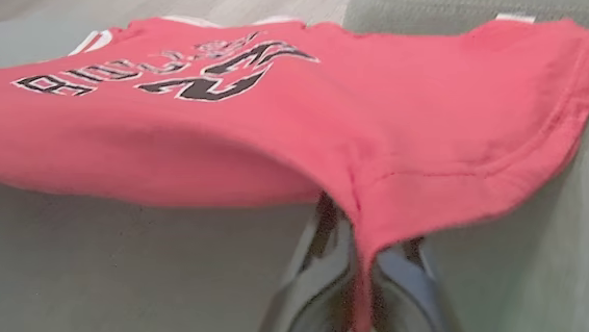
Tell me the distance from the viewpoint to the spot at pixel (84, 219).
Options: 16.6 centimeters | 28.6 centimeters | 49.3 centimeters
28.6 centimeters
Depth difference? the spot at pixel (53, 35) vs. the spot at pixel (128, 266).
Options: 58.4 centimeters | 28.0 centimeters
28.0 centimeters
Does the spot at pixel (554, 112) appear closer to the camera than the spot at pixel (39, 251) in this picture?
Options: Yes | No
Yes
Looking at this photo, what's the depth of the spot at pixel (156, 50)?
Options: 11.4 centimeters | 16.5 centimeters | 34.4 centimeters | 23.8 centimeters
34.4 centimeters
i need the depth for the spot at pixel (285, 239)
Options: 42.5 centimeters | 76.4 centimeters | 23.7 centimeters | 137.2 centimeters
23.7 centimeters
